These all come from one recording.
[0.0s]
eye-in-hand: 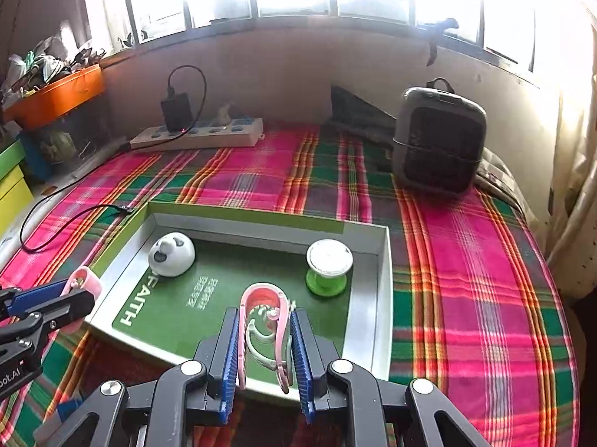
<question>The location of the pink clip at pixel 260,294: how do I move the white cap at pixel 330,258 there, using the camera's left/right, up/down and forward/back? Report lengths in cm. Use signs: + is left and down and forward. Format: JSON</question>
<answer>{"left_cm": 5.1, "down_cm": 1.4, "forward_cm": -6.9}</answer>
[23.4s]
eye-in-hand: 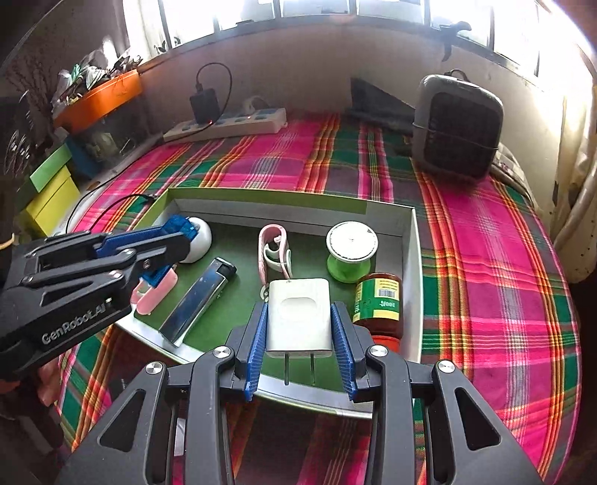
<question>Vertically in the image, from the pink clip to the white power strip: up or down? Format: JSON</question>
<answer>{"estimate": "up"}</answer>
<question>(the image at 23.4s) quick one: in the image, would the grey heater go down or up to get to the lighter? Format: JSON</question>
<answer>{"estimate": "down"}</answer>
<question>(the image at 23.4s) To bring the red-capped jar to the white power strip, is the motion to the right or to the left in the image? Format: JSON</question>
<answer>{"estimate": "left"}</answer>
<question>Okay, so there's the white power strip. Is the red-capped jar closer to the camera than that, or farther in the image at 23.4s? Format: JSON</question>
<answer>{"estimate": "closer"}</answer>
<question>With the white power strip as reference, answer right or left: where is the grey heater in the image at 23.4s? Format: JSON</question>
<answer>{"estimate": "right"}</answer>
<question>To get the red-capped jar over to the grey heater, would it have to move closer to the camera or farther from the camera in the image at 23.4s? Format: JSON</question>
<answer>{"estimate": "farther"}</answer>
